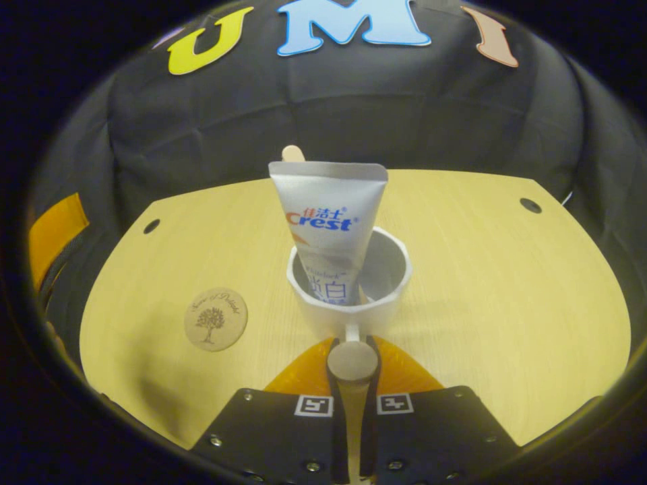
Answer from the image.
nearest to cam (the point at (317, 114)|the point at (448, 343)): The point at (448, 343)
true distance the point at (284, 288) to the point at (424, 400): 20 centimeters
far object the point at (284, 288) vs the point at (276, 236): The point at (276, 236)
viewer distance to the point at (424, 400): 6 centimeters
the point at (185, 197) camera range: 48 centimeters
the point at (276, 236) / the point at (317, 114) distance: 37 centimeters
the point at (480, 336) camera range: 15 centimeters
